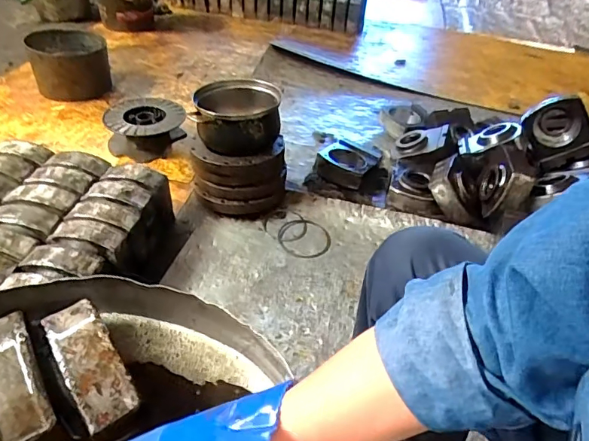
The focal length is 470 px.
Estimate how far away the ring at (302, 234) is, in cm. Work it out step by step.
Edge pixels: (276, 237), (331, 238)
Actual size: about 14.5 cm
Size in the image = sqrt((331 - 276)^2 + (238 - 237)^2) = 55 px
Depth = focal length * actual size / size in the image = 470 * 14.5 / 55 = 123.9 cm
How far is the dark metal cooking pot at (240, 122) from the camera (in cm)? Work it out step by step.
Edge pixels: (187, 116), (280, 116)
Actual size: about 25.5 cm
Size in the image = 280 - 187 = 93 px
Depth = focal length * actual size / size in the image = 470 * 25.5 / 93 = 128.9 cm
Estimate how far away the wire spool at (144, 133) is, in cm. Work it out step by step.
Edge pixels: (102, 118), (185, 118)
Actual size: about 28.2 cm
Size in the image = 185 - 102 = 83 px
Depth = focal length * actual size / size in the image = 470 * 28.2 / 83 = 159.7 cm
